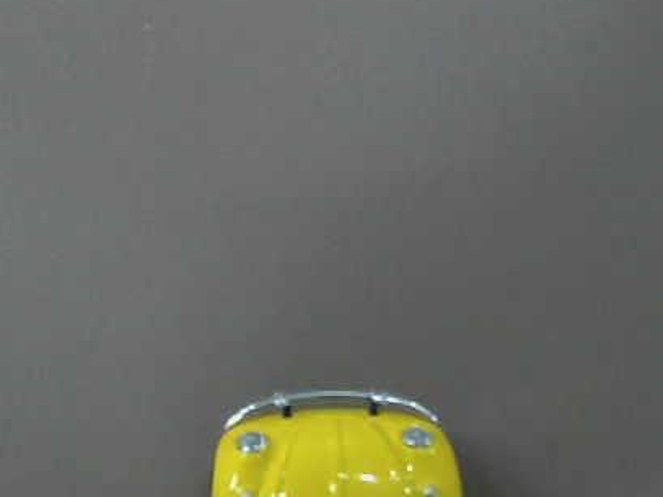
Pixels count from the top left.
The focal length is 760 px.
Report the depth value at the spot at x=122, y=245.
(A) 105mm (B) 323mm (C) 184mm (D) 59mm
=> C
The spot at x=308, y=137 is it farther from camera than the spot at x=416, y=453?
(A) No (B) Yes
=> B
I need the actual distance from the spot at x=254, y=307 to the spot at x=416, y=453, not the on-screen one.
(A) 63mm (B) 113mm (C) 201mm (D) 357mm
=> A
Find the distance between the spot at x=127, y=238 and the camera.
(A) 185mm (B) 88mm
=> A
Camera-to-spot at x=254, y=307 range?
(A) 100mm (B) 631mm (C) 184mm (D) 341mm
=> C
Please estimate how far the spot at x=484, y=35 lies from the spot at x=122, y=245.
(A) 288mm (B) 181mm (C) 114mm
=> C
